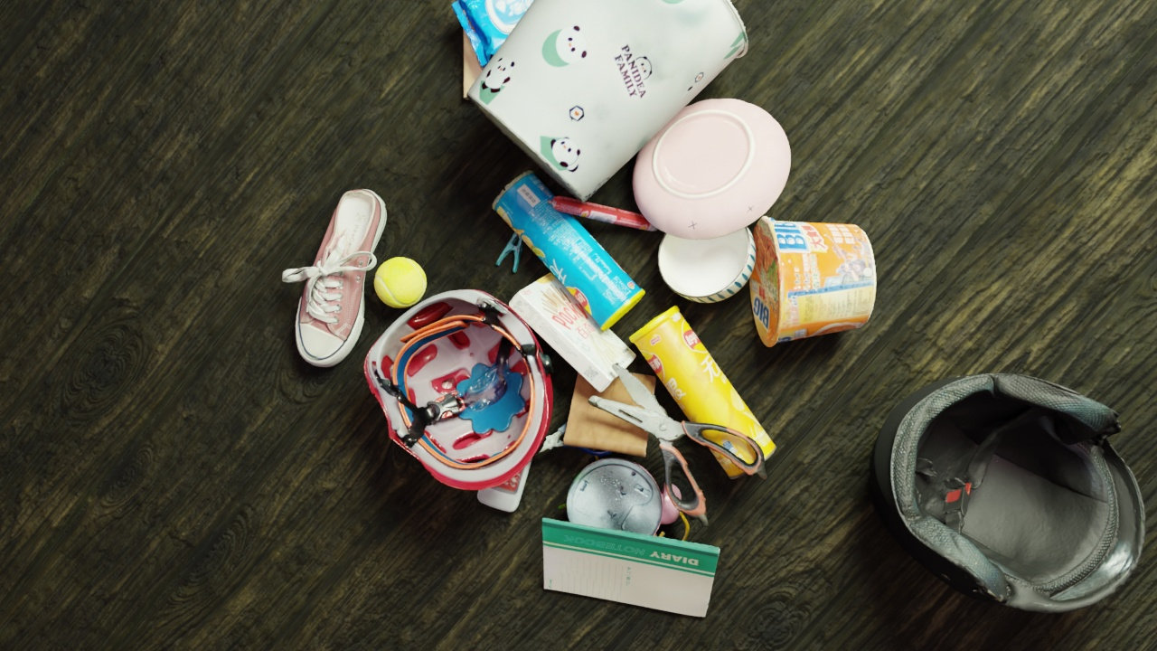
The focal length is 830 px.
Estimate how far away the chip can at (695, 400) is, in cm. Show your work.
Edges: (661, 313), (765, 457)
True size parallel to the image plane ~ 21.7 cm
Apparent size = sqrt((765 - 661)**2 + (457 - 313)**2) = 178 px
Depth = focal length * true size / apparent size = 830 * 21.7 / 178 = 101.2 cm
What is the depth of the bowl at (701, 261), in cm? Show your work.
Edges: (658, 263), (754, 263)
True size parallel to the image plane ~ 11.7 cm
Apparent size = 754 - 658 = 96 px
Depth = focal length * true size / apparent size = 830 * 11.7 / 96 = 101.2 cm
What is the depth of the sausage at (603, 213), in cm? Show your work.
Edges: (550, 201), (651, 224)
True size parallel to the image plane ~ 12.8 cm
Apparent size = sqrt((651 - 550)**2 + (224 - 201)**2) = 104 px
Depth = focal length * true size / apparent size = 830 * 12.8 / 104 = 102.2 cm
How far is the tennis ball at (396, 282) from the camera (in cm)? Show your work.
Edges: (373, 282), (427, 282)
True size parallel to the image plane ~ 6.9 cm
Apparent size = 427 - 373 = 54 px
Depth = focal length * true size / apparent size = 830 * 6.9 / 54 = 106.1 cm
